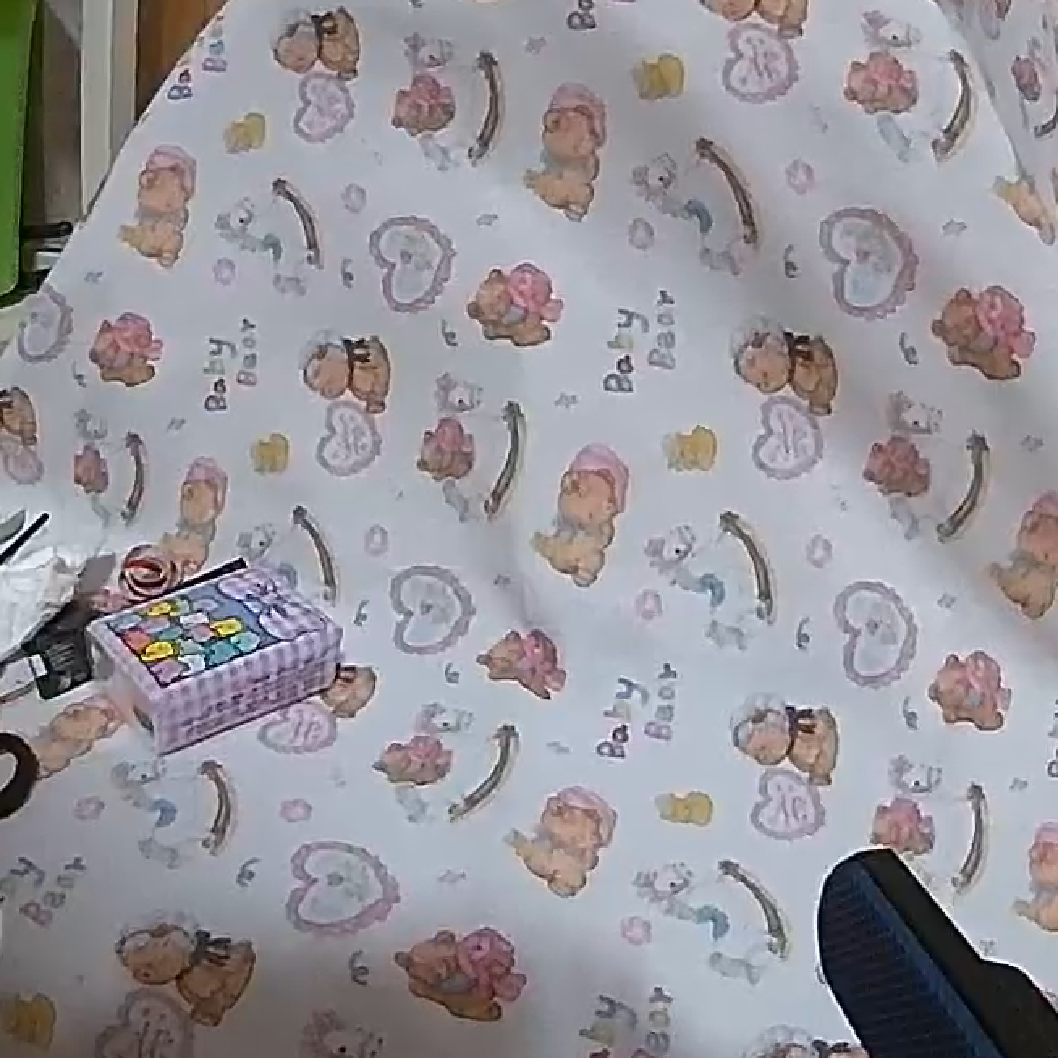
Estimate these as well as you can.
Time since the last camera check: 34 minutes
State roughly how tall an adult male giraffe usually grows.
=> An adult male giraffe usually grows to about 5 to 5.5 metres tall.
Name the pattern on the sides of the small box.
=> purple and white gingham checks
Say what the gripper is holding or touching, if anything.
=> nothing visible
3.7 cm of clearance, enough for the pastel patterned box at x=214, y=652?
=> no
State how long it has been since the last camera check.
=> 34 minutes
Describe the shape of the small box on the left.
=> It is a rectangular block with flat sides.
